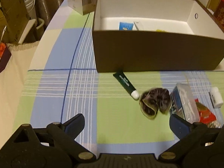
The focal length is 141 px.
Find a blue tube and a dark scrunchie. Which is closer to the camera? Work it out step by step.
Blue tube: pixel (126, 26), depth ≈ 41.9 cm
Dark scrunchie: pixel (154, 102), depth ≈ 25.3 cm
Depths: 25.3 < 41.9
Closer: dark scrunchie
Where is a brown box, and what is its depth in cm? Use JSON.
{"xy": [158, 51], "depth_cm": 28.4}
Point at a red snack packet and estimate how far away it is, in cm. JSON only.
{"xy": [205, 114], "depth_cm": 24.8}
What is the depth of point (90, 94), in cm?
29.1
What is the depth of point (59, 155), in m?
0.06
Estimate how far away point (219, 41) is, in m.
0.27
